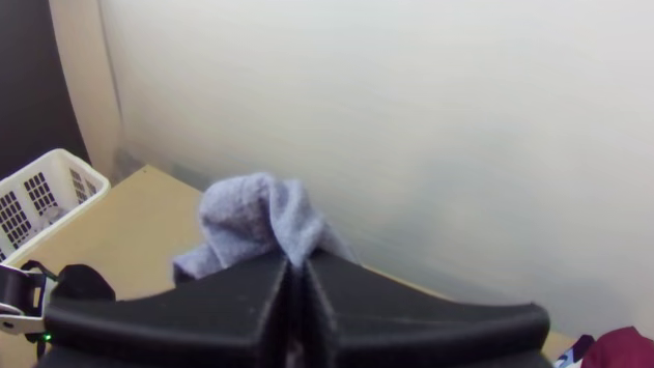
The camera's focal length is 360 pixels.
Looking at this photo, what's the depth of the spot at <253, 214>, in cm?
10 cm
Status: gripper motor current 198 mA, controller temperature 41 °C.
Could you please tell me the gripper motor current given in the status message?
198 mA
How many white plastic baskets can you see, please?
There is one white plastic basket in view.
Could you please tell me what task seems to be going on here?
Picking up a piece of cloth
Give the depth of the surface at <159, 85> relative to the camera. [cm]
91 cm
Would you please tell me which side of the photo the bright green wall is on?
The wall in the photo is actually whitish, not bright green.
